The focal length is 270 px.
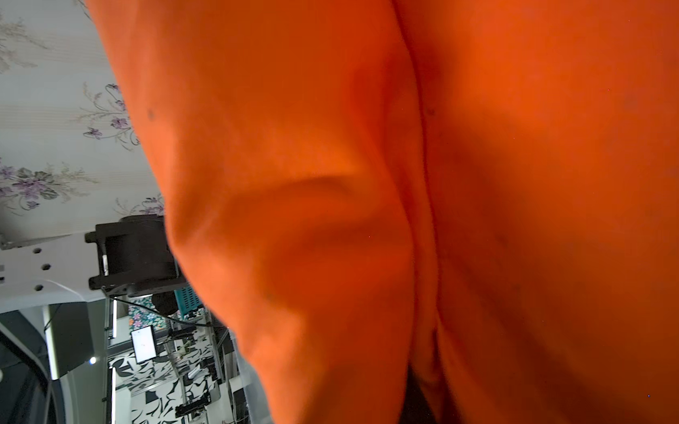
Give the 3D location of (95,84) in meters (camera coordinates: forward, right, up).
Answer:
(0.495, -0.423, 0.207)

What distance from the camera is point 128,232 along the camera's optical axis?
33.1 centimetres

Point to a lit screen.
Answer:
(144, 342)

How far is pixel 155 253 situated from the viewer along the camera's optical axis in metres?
0.342

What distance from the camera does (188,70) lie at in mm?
54

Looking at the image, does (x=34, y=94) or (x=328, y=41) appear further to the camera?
(x=34, y=94)

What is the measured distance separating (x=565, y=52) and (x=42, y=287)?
420mm

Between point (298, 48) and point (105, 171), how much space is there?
28.24 inches

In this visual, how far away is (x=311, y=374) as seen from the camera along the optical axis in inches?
2.36

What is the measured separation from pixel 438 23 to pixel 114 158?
2.346ft

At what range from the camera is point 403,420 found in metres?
0.065

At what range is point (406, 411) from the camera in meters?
0.067

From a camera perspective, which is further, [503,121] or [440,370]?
[440,370]

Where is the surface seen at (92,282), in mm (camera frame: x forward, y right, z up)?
(300, -260, -70)

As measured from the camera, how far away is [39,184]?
550 mm

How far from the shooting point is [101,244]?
313 mm

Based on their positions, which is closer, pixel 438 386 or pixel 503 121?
pixel 503 121
